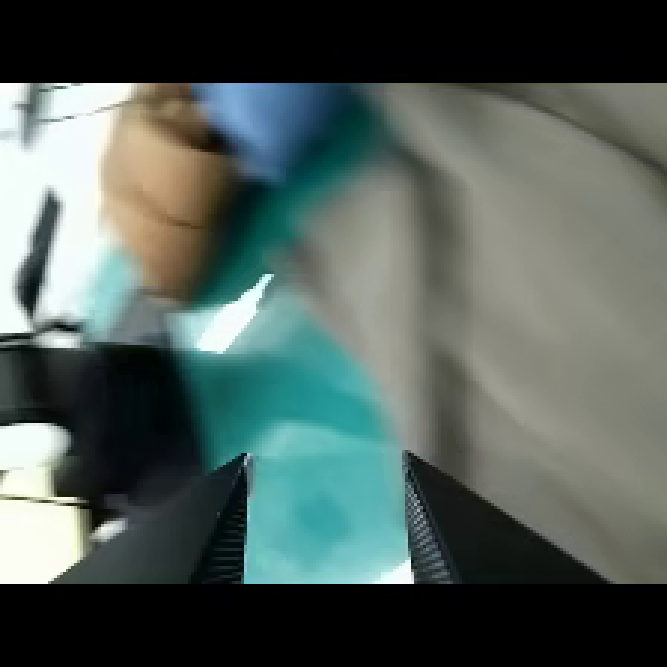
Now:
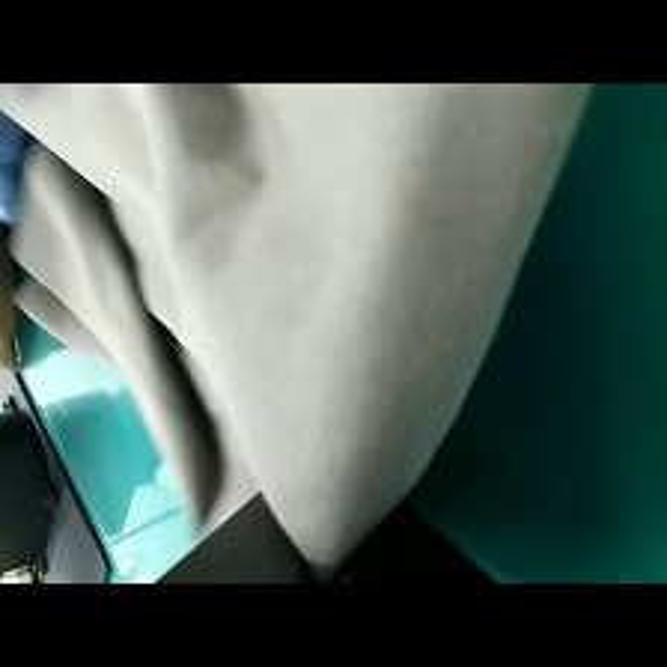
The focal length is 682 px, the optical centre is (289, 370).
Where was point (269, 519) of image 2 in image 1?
on the gripper
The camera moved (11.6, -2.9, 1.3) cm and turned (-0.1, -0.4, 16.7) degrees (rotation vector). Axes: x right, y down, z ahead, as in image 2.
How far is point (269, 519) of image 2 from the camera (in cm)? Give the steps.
Match in image 1: it moves with the camera, so can't triangulate
Estimated depth ≈ 12.6 cm
